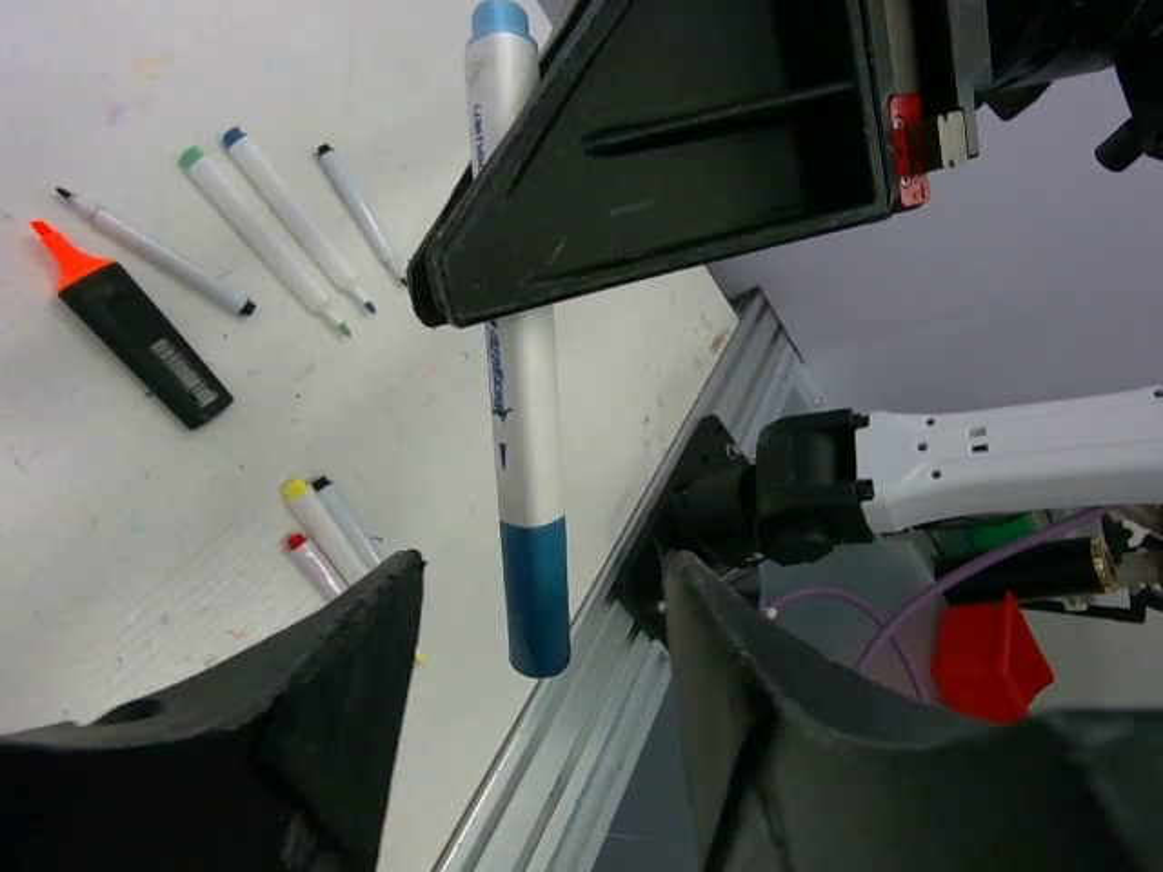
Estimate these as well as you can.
Operator: Tell me the distance from the viewpoint to the pen barrel @ column 244, row 153. In centimeters, please. Round it.
Robot: 36
Operator: How far does the highlighter @ column 102, row 295 lie from the point of view of this shot? In centimeters, please. Round it.
Robot: 28
Operator: What's the as-the-crow-flies distance from the highlighter @ column 102, row 295 to the pen barrel @ column 244, row 153? In centimeters, please. Round it.
Robot: 12
Operator: More than 5 cm wide: is that true of the highlighter @ column 102, row 295?
Robot: no
